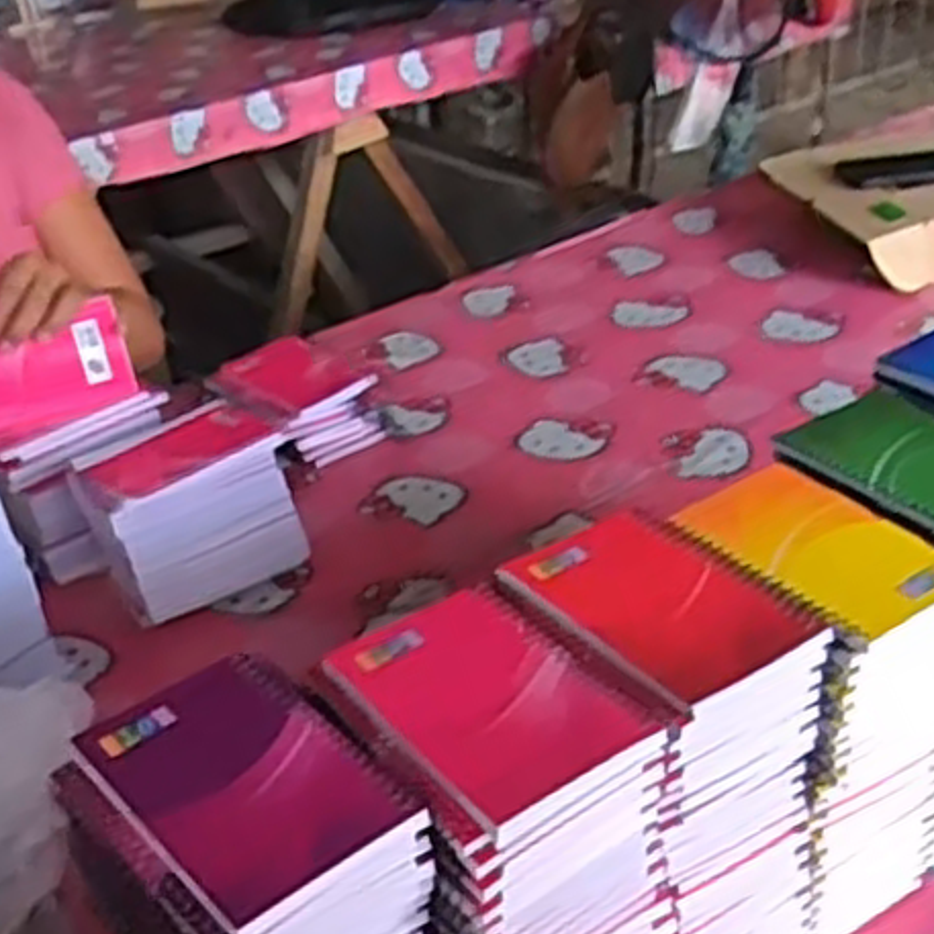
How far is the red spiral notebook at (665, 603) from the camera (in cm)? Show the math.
Opposite edges: (498, 569), (831, 636)
Real span: about 15.0 cm
Span in the image = sqrt((831 - 498)^2 + (636 - 569)^2) = 340 px
Focal length: about 1330 px
Distance = focal length * real span / span in the image = 1330 * 15.0 / 340 = 58.7 cm
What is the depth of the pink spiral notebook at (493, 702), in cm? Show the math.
Opposite edges: (343, 646), (559, 813)
Real span: about 11.0 cm
Span in the image = sqrt((559 - 343)^2 + (813 - 646)^2) = 273 px
Distance = focal length * real span / span in the image = 1330 * 11.0 / 273 = 53.6 cm
